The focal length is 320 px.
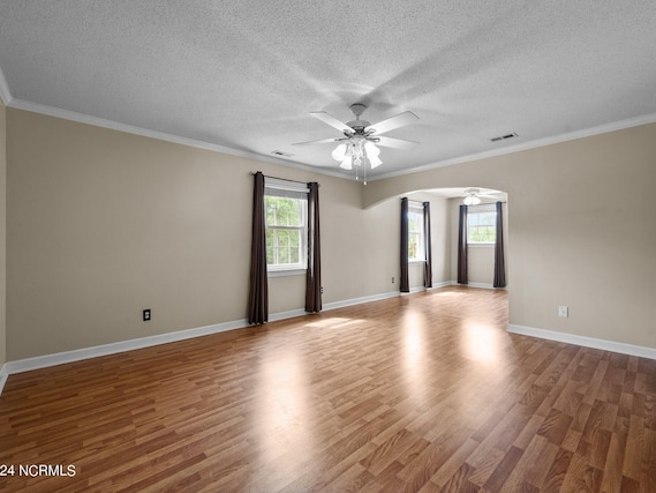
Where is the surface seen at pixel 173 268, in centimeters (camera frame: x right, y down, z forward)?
(-195, 28, 411)

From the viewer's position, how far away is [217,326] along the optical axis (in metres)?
4.45

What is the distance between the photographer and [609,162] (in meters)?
3.45

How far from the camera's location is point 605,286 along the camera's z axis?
11.4 feet

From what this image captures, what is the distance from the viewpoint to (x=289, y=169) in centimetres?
530

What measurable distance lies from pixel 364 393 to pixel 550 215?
10.6ft

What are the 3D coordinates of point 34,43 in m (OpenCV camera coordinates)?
(-1.99, -1.38, 2.24)

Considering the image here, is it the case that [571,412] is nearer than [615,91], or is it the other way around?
[571,412]

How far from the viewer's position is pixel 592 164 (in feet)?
11.7

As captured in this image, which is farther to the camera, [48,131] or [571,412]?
[48,131]

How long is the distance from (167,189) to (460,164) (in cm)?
417

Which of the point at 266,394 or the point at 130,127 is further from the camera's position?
the point at 130,127

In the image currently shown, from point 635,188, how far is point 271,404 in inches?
167

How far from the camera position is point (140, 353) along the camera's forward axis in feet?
11.9

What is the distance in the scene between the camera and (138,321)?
151 inches

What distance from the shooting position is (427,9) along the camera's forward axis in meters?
1.80

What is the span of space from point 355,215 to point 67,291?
4.50 meters

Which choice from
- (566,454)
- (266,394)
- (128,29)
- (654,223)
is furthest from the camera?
(654,223)

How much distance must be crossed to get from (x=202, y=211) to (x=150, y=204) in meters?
0.62

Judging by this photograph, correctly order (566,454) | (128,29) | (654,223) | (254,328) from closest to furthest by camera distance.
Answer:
1. (566,454)
2. (128,29)
3. (654,223)
4. (254,328)

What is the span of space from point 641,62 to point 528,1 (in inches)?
52.8

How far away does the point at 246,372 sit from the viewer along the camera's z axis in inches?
120

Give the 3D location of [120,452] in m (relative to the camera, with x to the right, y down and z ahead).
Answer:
(-1.21, 1.20, 1.91)
